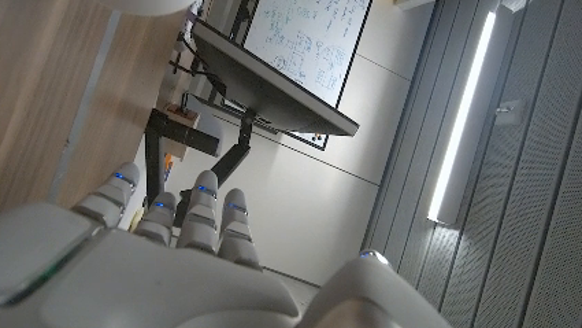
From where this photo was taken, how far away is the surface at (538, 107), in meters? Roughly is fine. 1.61 meters
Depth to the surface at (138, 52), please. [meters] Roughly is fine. 0.35 meters
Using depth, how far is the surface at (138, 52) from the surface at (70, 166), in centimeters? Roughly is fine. 15 centimeters
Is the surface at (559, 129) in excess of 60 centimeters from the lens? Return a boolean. true
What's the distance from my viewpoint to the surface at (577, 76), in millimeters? 1514 millimeters
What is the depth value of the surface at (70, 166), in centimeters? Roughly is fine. 26 centimeters
